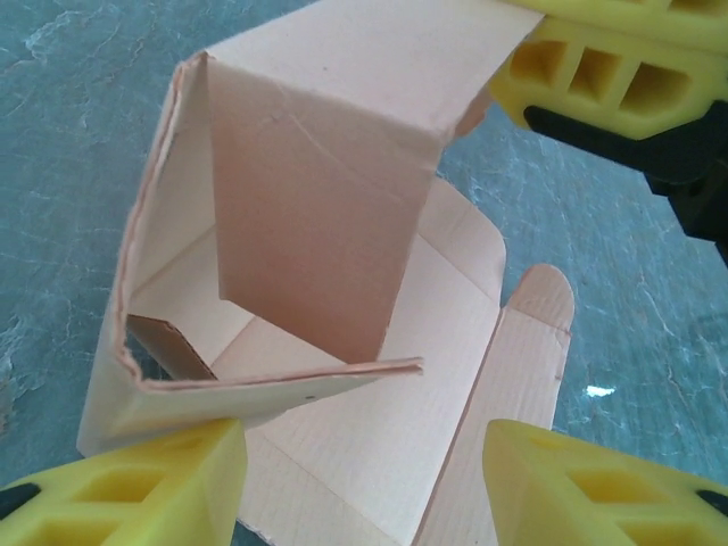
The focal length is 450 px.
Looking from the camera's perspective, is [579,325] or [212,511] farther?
[579,325]

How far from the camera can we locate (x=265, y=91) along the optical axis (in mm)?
61

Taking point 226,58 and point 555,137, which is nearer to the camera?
point 226,58

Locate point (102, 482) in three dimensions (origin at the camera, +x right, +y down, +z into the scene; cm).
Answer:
(-4.0, 3.3, 6.9)

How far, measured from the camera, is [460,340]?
0.229 meters

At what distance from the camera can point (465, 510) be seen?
186 mm

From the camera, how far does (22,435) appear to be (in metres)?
0.129

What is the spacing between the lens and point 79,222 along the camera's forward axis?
0.165 metres

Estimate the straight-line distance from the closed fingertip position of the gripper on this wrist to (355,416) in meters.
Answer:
0.091

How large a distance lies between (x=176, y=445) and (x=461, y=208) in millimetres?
233

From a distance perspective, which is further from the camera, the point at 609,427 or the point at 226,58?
the point at 609,427

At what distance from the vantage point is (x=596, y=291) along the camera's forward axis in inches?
12.43

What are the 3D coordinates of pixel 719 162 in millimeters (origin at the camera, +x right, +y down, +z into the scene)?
(74, -23, 91)

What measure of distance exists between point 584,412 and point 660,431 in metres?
0.070

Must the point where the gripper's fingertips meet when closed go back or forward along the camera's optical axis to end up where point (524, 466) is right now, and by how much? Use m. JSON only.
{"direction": "back", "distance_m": 0.022}

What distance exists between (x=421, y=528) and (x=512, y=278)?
15.8 centimetres

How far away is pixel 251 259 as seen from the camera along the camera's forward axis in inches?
2.93

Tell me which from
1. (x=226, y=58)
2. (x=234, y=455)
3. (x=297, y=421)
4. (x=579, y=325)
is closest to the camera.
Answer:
(x=226, y=58)

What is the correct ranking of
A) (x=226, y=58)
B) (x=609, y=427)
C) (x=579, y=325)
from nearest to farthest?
1. (x=226, y=58)
2. (x=609, y=427)
3. (x=579, y=325)

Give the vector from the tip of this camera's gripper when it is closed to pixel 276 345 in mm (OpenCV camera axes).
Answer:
(-33, -7, 83)

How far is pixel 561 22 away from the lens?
0.092 metres

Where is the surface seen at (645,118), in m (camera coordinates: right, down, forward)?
(0.060, -0.033, 0.093)

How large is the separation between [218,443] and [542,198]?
0.320 metres

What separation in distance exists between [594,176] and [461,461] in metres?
0.318

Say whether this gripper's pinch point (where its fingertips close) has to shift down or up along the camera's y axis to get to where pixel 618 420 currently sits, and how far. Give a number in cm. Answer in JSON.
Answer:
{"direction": "down", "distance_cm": 5.2}

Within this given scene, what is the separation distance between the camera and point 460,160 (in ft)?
1.012

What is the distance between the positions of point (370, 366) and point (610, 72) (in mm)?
79
